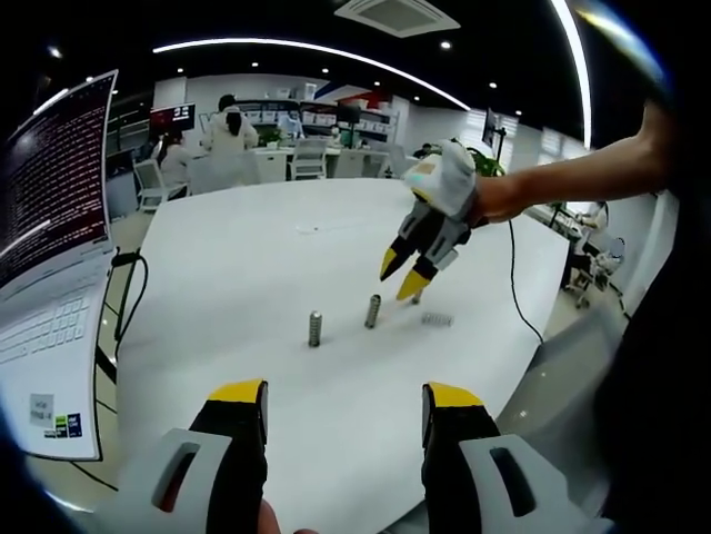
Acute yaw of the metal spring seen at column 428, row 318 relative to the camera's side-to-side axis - 5 deg
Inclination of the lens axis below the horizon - 32 deg
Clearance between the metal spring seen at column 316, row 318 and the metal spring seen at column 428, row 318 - 0.178m
